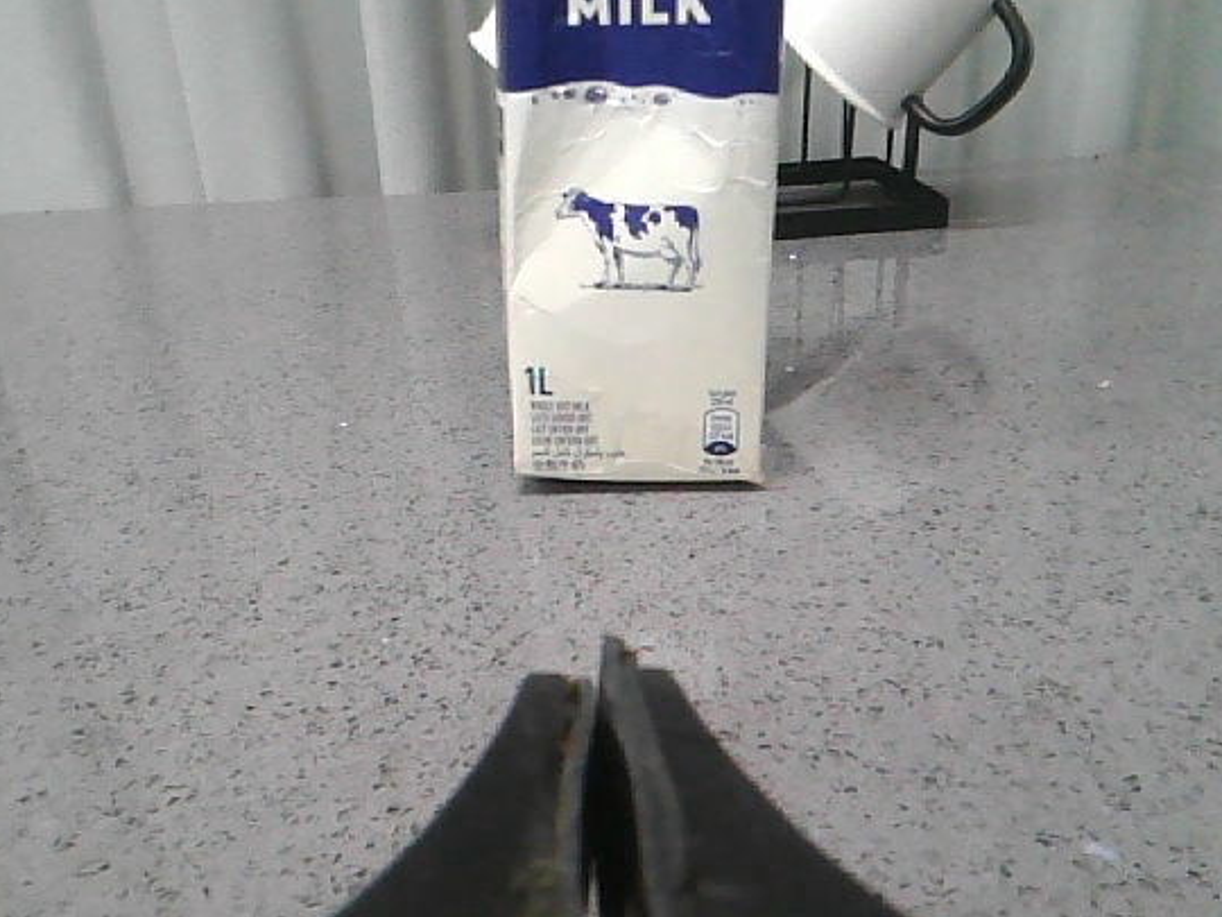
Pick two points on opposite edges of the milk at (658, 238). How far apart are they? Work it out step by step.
True size: about 7.2 cm
Endpoints: (503, 238), (770, 238)
Size in the image = 770 - 503 = 267 px
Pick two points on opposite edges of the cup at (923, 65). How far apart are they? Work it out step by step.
True size: about 10.5 cm
Endpoints: (809, 65), (1030, 65)
Size in the image = 1030 - 809 = 221 px
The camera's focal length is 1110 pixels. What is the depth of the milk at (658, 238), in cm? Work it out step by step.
Distance = focal length * true size / size in the image = 1110 * 7.2 / 267 = 29.9 cm
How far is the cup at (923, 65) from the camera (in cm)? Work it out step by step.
Distance = focal length * true size / size in the image = 1110 * 10.5 / 221 = 52.7 cm
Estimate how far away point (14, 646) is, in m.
0.276
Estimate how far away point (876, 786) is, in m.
0.215
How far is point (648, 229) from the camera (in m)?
0.296
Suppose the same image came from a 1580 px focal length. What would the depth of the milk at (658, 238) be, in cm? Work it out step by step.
Distance = focal length * true size / size in the image = 1580 * 7.2 / 267 = 42.6 cm
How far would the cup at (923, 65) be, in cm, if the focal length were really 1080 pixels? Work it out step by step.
Distance = focal length * true size / size in the image = 1080 * 10.5 / 221 = 51.3 cm
